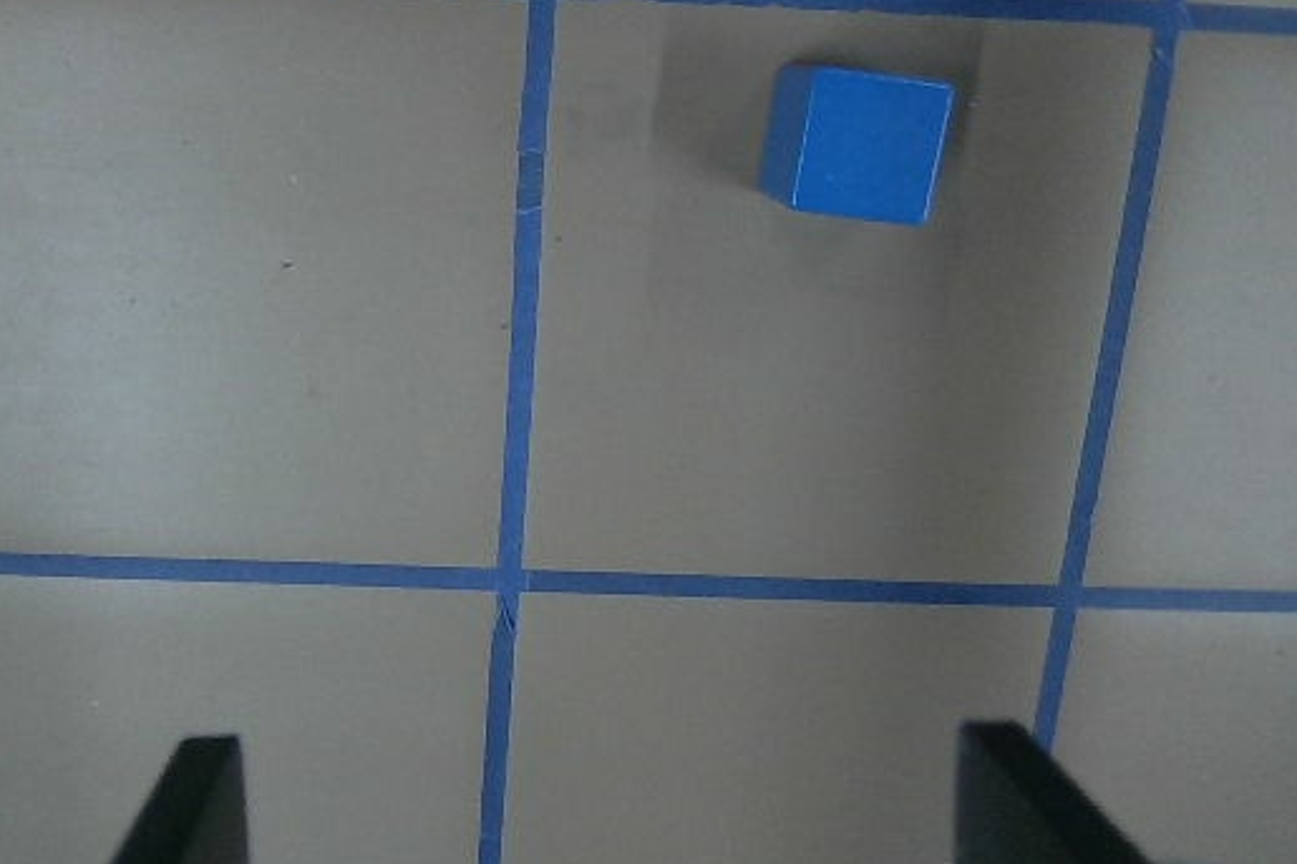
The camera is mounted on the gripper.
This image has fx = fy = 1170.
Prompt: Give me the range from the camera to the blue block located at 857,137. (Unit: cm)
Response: 40.2 cm.

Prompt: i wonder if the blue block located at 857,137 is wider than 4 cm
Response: Yes.

